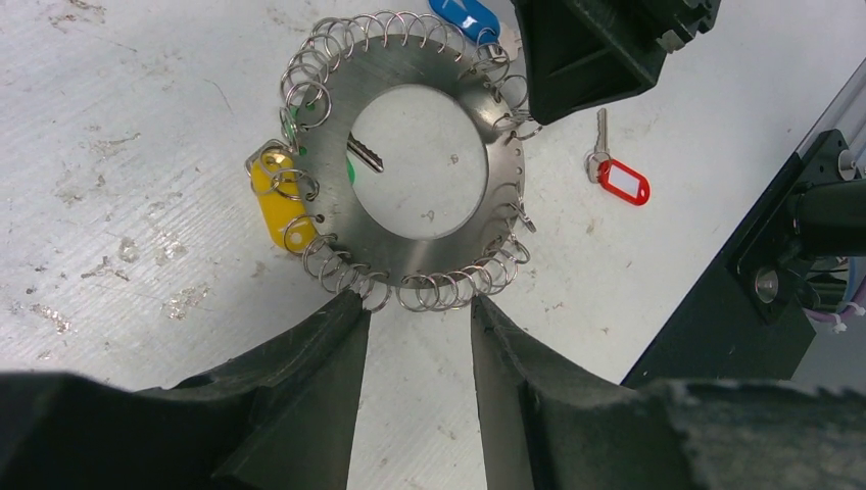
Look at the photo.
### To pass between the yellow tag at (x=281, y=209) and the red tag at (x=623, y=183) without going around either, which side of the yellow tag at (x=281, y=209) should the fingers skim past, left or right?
right

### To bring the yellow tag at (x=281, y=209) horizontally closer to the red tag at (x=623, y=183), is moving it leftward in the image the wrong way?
yes

